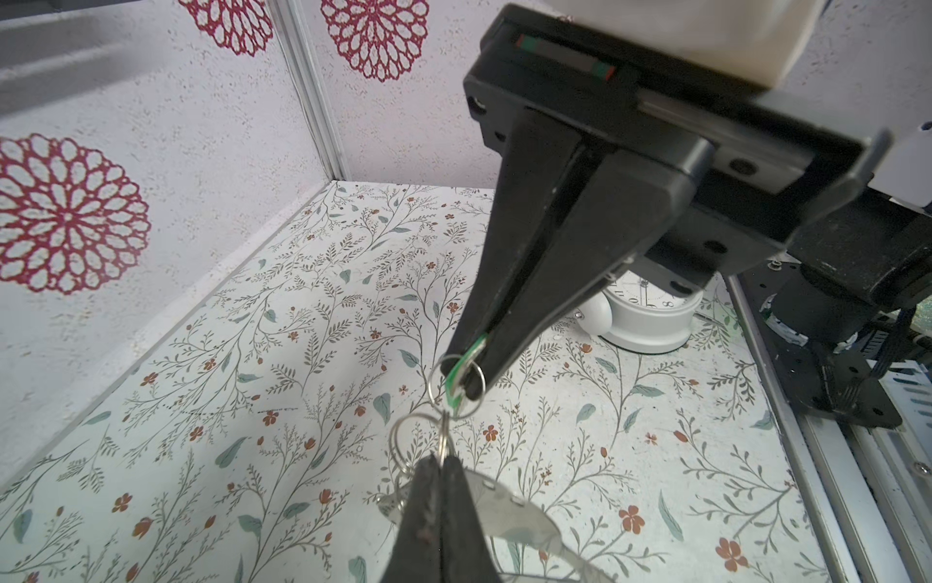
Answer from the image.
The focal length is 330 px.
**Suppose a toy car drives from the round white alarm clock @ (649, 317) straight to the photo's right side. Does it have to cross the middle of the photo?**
no

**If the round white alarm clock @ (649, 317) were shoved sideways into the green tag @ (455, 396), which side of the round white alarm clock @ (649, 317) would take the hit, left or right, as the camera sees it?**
left

